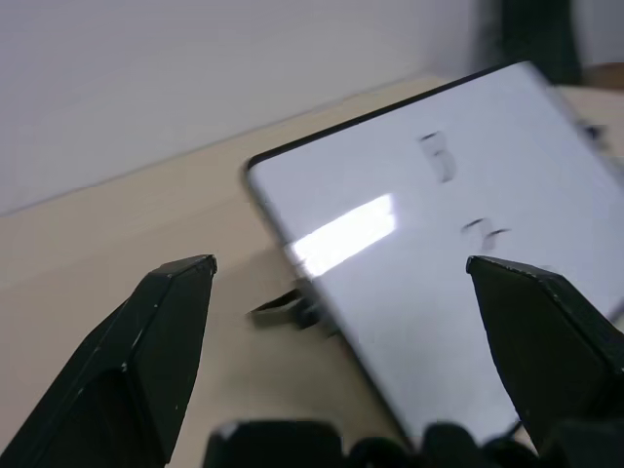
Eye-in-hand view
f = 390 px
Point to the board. 440,254
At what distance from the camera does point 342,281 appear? 19.8 centimeters
